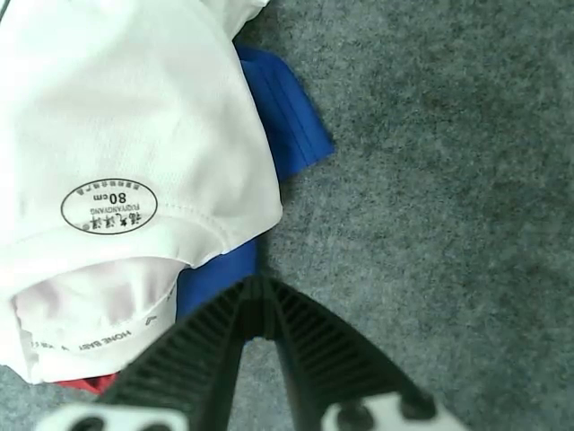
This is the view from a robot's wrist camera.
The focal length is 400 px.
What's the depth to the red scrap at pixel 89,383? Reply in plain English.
Looks like 20.3 centimeters.
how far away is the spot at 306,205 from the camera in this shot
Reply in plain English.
Its depth is about 23.1 centimeters.
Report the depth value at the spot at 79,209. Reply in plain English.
Roughly 14.4 centimeters from the viewpoint.
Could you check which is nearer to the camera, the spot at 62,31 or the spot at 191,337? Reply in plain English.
I'd say the spot at 191,337.
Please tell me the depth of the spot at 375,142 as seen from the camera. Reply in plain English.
I'd estimate 22.1 centimeters.
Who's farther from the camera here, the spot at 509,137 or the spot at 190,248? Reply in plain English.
The spot at 509,137 is the more distant one.
